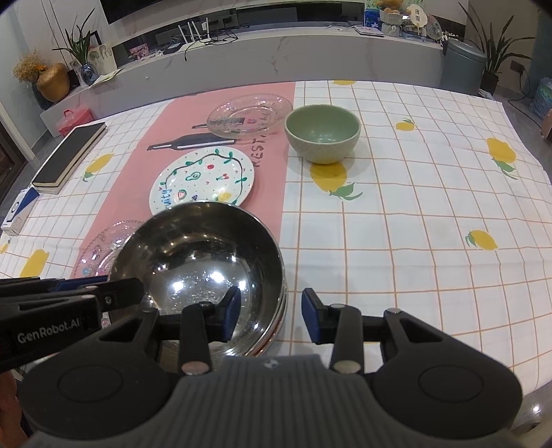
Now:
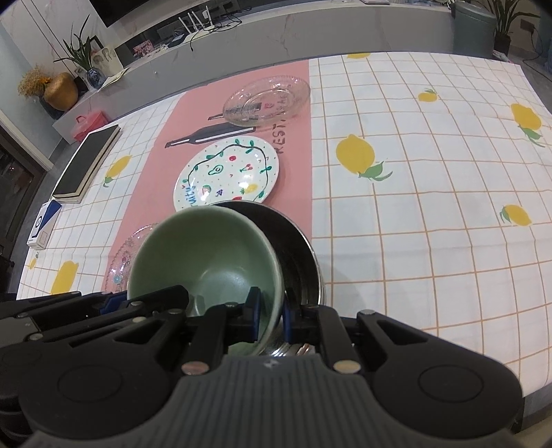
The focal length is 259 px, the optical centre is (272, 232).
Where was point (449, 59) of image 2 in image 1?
[431, 92]
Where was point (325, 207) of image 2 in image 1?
[294, 220]
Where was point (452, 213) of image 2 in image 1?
[417, 234]
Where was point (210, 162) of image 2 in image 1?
[188, 168]
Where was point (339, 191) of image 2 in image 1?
[309, 207]
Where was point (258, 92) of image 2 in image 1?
[243, 107]
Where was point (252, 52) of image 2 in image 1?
[242, 69]
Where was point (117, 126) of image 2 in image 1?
[104, 124]
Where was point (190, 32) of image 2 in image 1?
[186, 41]
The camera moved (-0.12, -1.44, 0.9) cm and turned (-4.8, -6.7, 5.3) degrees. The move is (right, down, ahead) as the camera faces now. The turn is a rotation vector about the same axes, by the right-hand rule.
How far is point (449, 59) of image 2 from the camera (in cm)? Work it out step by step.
In image 1: (431, 92)
Lens distortion: too large to triangulate
Depth ~ 35.6 cm
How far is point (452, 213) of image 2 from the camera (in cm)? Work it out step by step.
In image 1: (417, 234)
Lens distortion: too large to triangulate
Depth ~ 23.1 cm
